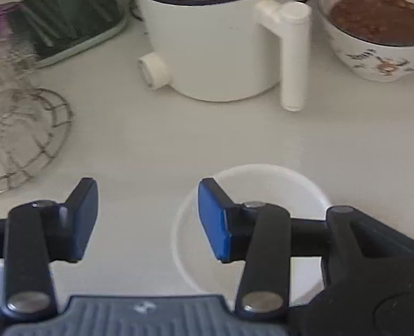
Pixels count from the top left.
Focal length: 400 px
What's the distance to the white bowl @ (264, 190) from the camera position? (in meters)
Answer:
0.320 m
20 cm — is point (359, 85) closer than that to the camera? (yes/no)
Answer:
No
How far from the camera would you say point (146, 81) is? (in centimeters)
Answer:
43.2 cm
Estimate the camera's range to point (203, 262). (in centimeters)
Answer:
30.4 cm
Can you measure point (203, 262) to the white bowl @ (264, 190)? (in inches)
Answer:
2.9 in
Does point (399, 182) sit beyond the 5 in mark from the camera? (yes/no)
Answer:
Yes
